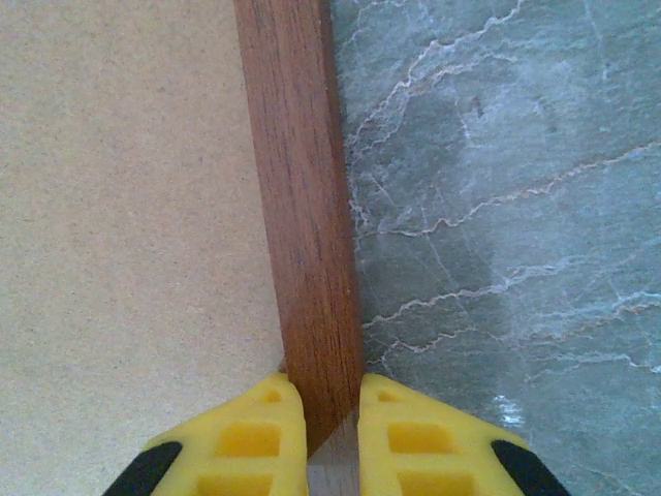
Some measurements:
Judging by eye, the plain brown cardboard backing board @ <124, 207> is 98 millimetres from the camera.
Judging by eye, the grey marbled table @ <496, 207> is 87 millimetres from the camera.
Judging by eye, the spot at pixel <470, 386> is 97 millimetres from the camera.
